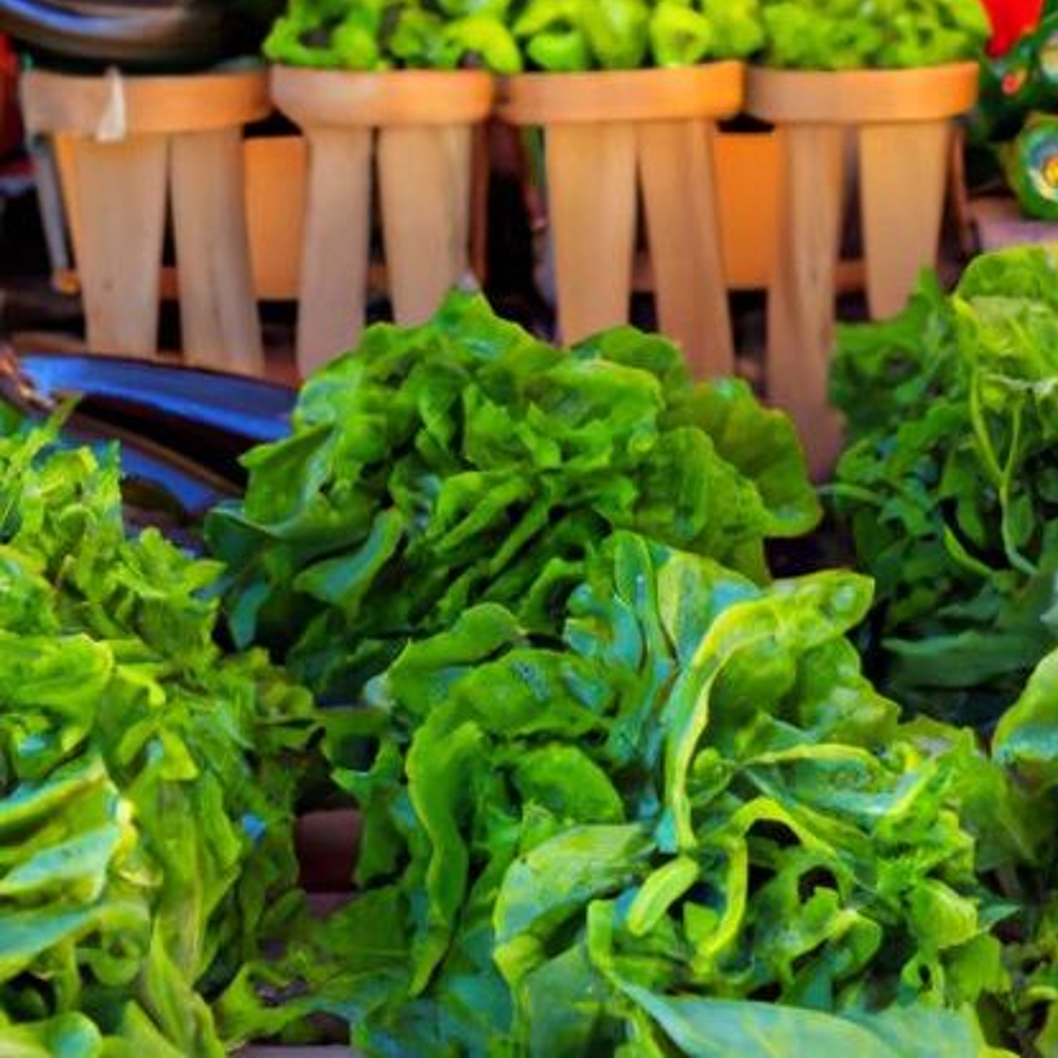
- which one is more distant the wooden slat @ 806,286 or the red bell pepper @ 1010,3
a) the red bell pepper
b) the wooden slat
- a
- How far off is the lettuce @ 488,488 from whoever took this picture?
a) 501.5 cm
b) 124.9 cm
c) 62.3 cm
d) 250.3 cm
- b
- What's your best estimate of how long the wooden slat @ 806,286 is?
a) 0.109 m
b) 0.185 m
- b
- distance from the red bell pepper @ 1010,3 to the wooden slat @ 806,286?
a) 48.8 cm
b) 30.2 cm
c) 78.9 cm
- a
